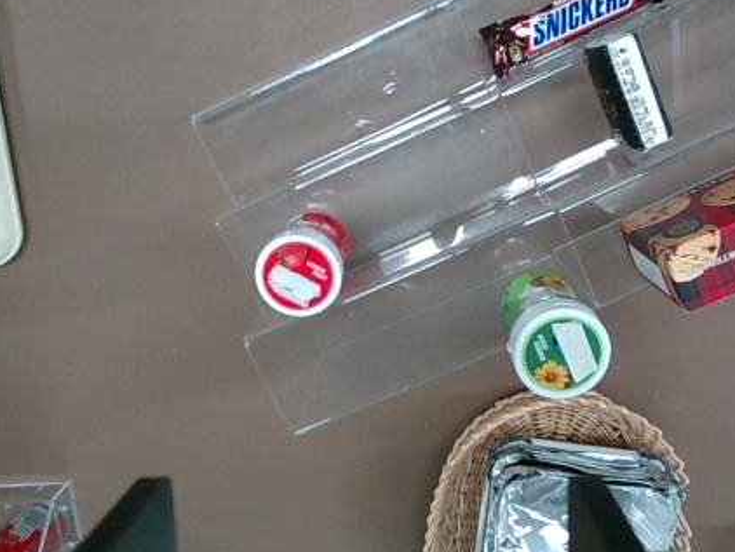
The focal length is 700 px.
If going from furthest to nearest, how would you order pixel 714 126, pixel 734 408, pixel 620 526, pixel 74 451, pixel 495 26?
pixel 74 451 > pixel 734 408 > pixel 714 126 > pixel 495 26 > pixel 620 526

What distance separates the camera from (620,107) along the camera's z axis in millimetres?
421

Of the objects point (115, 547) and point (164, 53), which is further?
point (164, 53)

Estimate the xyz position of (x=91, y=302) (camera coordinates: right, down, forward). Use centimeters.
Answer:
(-23.9, 2.2, 62.5)

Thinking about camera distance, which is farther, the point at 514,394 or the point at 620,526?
the point at 514,394

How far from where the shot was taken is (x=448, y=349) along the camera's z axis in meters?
0.52

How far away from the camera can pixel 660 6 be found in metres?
0.48

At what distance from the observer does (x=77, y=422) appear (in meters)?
0.66

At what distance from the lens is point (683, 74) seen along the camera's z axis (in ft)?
1.74

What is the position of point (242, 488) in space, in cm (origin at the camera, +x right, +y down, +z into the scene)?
(-11.5, 19.8, 66.6)

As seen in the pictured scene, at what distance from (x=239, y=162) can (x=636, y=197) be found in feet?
1.08

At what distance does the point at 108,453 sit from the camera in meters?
0.67

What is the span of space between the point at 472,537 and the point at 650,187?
1.141 ft

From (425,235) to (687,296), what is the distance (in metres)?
0.24

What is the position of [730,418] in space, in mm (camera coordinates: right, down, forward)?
(331, 130, 614)

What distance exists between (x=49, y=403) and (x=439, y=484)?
1.181 feet

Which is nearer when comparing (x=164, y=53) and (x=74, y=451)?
(x=164, y=53)

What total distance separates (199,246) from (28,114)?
170 mm

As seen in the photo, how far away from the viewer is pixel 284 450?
0.65 m

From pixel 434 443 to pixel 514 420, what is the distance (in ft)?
0.26

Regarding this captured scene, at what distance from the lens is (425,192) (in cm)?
57.4

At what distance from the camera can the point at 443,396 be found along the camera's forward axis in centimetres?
62.8

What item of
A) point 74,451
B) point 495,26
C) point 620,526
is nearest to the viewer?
point 620,526
